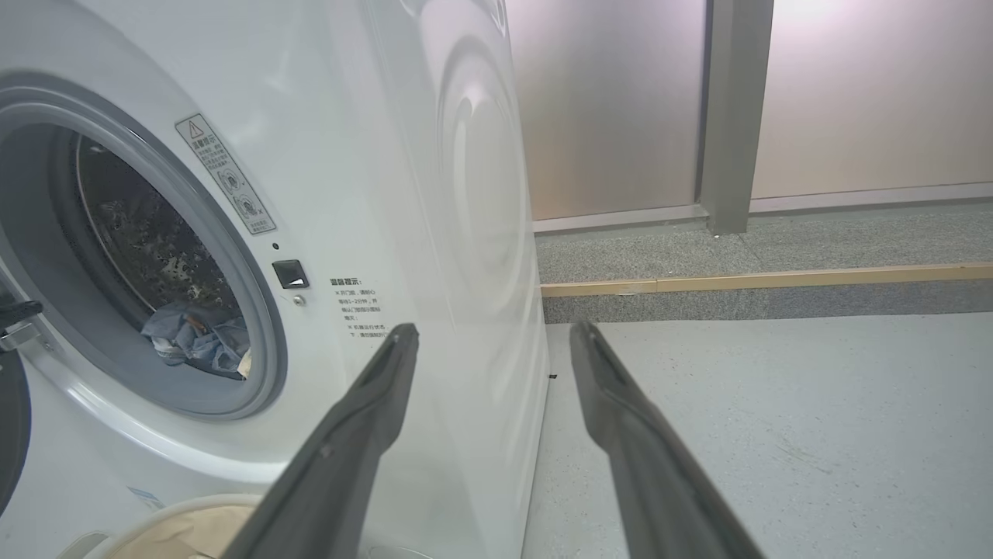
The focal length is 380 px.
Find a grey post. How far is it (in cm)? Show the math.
Location: (732, 129)
Opposite edges: (702, 114), (760, 118)
Span in the image = sqrt((760 - 702)^2 + (118 - 114)^2) = 58 px
Real span ≈ 13.4 cm
Distance = focal length * real span / span in the image = 380 * 13.4 / 58 = 87.8 cm
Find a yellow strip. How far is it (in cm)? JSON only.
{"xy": [822, 278], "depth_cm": 79.5}
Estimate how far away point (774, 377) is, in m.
0.714
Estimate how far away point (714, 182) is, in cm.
100.0
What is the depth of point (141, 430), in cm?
45.2
